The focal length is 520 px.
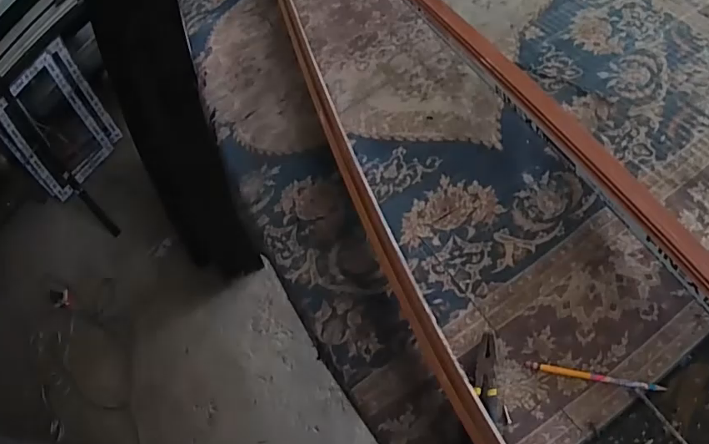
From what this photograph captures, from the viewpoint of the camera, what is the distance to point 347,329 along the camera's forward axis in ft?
2.330

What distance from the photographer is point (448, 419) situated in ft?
1.991

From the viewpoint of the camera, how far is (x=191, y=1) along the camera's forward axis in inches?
53.81

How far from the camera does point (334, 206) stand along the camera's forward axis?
82.3 cm

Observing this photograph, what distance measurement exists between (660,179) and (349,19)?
73.6 centimetres

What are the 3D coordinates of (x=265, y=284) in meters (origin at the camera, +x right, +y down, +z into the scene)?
(-0.301, 0.201, 1.677)

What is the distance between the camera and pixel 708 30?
72.9 centimetres

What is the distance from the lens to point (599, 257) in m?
0.631

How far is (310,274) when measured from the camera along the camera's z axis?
77.5 cm

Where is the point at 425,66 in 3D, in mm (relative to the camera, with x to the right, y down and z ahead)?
(125, -289, 923)

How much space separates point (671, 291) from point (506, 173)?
11.87 inches

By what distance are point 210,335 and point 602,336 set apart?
1.365 meters

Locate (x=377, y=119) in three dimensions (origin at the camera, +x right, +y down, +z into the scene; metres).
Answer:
(0.037, -0.178, 0.891)

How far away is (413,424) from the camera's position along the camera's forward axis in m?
0.619

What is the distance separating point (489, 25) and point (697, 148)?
18.42 inches

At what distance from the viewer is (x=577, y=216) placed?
0.670 metres
